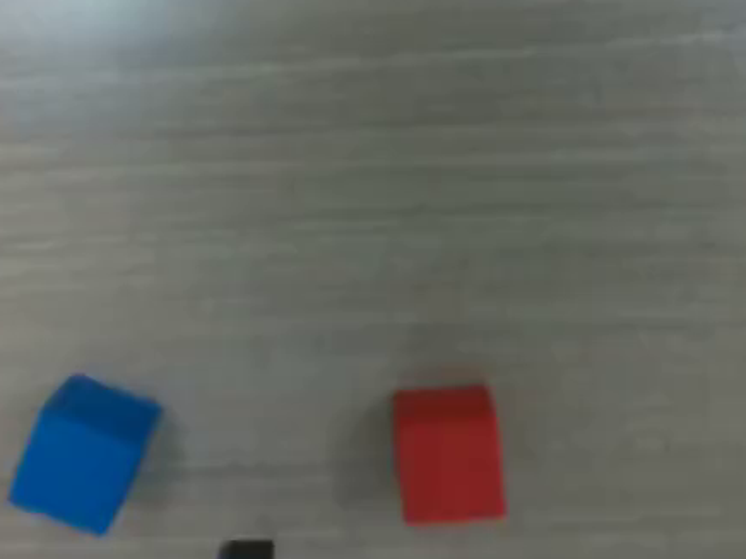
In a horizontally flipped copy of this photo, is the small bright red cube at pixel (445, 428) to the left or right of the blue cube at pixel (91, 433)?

left

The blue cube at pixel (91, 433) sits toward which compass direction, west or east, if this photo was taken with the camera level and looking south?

east

